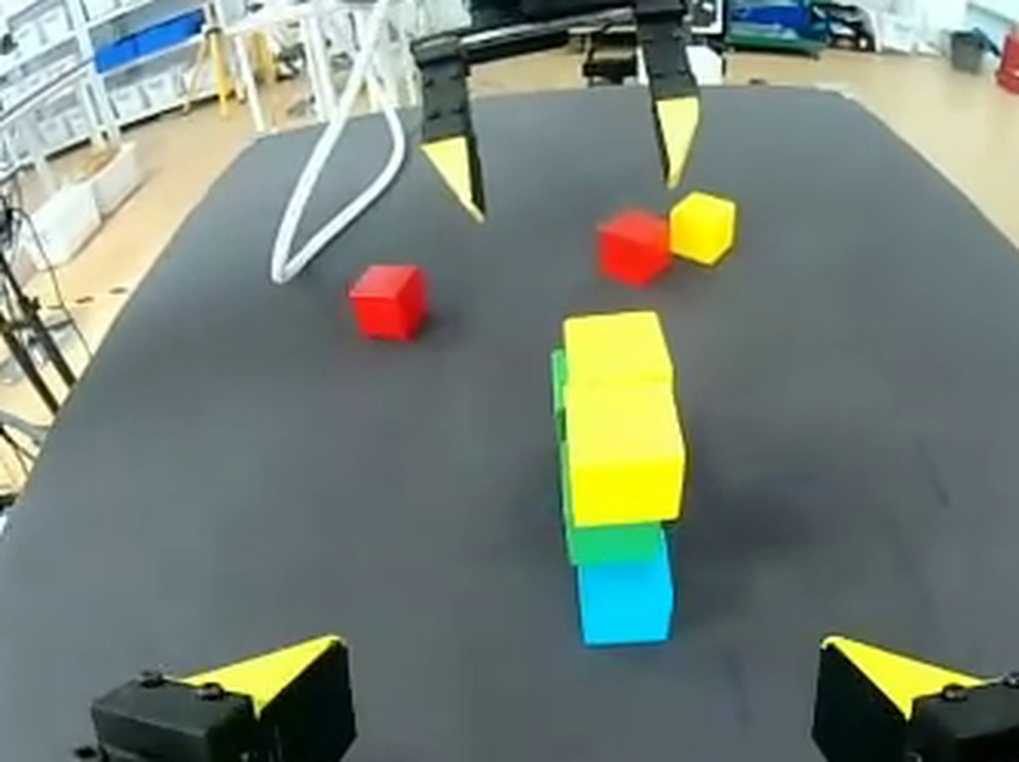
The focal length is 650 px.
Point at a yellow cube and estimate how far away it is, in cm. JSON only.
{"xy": [625, 429], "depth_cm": 17.4}
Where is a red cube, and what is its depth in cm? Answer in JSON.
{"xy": [387, 298], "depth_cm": 32.2}
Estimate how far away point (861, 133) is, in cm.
54.8
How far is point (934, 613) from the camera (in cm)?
22.1
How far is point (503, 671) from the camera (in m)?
0.213
